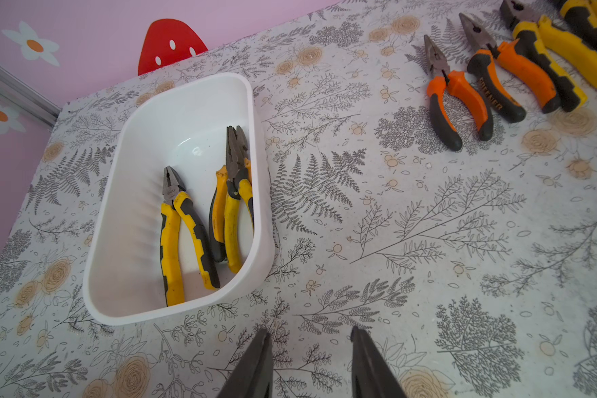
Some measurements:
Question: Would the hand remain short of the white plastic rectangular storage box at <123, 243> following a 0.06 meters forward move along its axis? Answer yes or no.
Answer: yes

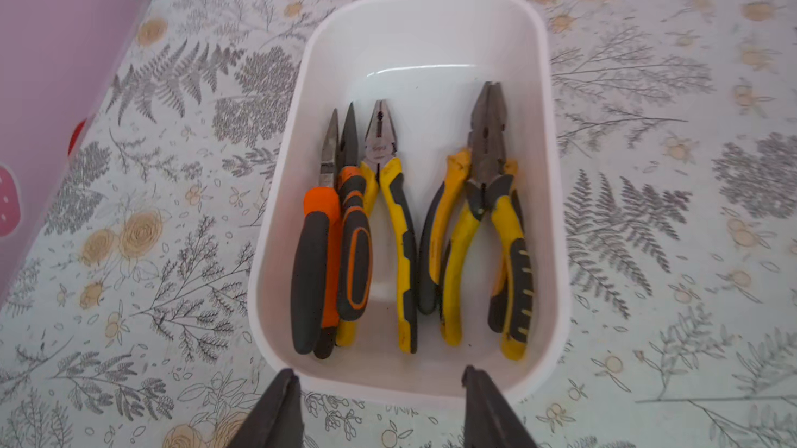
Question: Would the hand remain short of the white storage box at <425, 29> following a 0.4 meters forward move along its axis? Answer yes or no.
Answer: no

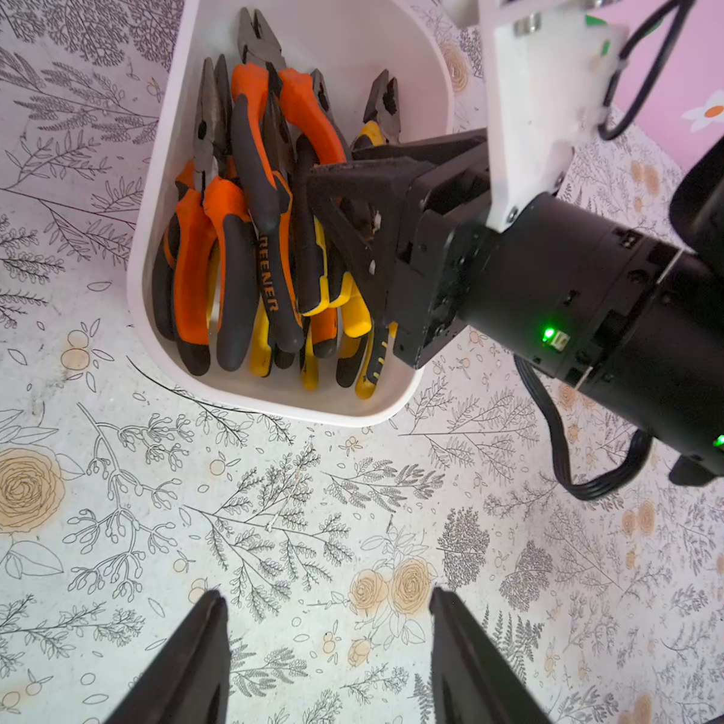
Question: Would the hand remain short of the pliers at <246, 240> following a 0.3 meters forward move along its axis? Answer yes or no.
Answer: no

